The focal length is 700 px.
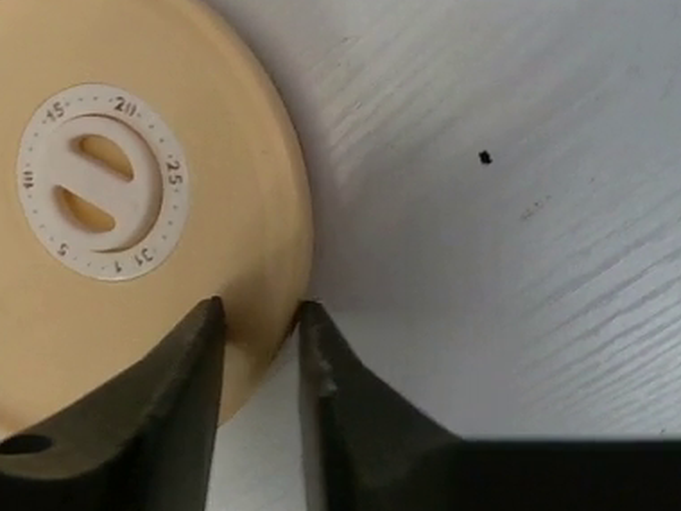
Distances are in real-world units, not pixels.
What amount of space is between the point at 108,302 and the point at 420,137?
78 mm

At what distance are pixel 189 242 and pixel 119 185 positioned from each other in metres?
0.020

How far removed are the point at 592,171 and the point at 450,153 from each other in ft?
0.088

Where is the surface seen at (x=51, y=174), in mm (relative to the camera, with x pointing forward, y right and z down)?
(152, -64, -18)

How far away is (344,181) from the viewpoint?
0.484 feet

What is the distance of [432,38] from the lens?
0.138 metres

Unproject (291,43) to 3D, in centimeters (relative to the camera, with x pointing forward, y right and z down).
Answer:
(14.3, -1.0, -4.4)

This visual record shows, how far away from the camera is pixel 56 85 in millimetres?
147

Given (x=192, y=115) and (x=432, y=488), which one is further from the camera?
(x=192, y=115)

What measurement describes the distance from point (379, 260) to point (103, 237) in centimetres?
6.1

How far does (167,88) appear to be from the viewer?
142 millimetres

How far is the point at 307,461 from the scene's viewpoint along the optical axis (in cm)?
15.3

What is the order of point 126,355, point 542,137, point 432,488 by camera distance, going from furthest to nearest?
point 126,355 > point 542,137 > point 432,488

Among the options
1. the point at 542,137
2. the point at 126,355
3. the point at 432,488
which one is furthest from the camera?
the point at 126,355

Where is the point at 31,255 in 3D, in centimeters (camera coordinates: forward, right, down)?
(15.8, -7.2, 0.0)

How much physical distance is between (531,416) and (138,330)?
0.288 feet

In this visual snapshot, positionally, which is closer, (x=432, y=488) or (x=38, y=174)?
(x=432, y=488)

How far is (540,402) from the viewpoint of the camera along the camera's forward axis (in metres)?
0.150

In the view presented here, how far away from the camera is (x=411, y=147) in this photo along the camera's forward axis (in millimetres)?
143

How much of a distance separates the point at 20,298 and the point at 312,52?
89 millimetres

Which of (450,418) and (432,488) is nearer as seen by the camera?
(432,488)

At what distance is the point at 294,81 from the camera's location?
14.5 cm

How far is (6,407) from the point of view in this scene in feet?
0.552
